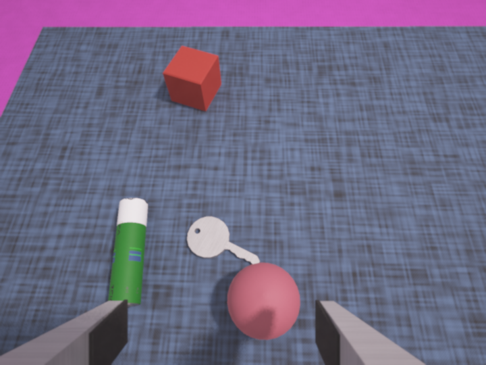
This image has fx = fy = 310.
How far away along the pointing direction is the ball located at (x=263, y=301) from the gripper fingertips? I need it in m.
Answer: 0.03 m forward.
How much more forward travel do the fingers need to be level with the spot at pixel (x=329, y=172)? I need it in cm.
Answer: 11 cm.
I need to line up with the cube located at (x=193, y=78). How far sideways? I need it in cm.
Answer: Should be 3 cm to the left.
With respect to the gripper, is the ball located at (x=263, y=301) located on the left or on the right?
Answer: I'd say right.
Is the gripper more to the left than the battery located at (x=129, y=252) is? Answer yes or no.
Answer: No
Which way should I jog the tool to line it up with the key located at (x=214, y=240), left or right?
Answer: Left.
